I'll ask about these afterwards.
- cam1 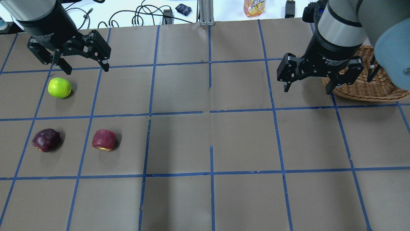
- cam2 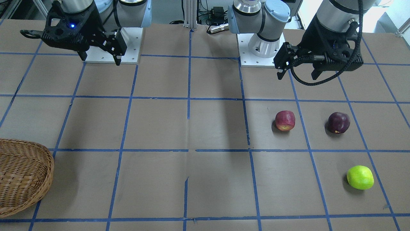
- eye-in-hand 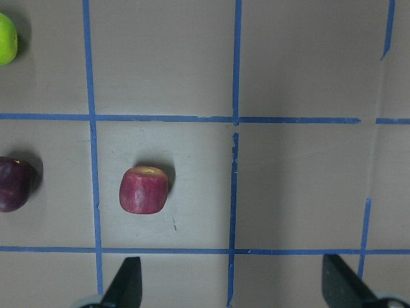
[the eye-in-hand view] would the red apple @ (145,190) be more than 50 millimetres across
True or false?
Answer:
true
